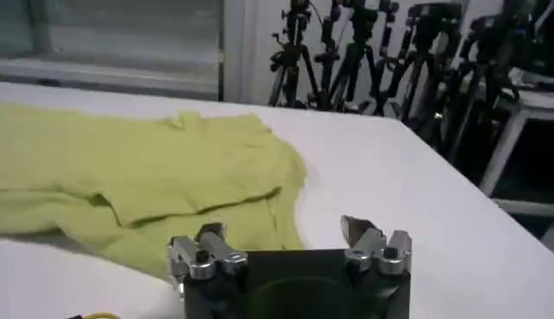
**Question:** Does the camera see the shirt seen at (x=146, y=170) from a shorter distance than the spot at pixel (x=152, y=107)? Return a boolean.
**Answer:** true

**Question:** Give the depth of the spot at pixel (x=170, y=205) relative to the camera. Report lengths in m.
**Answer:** 0.284m

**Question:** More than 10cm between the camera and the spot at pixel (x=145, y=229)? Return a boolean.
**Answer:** true

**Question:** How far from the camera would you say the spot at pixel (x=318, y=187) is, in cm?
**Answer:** 34.7cm

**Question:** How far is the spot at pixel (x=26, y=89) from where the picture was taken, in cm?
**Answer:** 58.9cm

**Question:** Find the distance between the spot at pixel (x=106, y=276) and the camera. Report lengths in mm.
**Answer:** 208mm

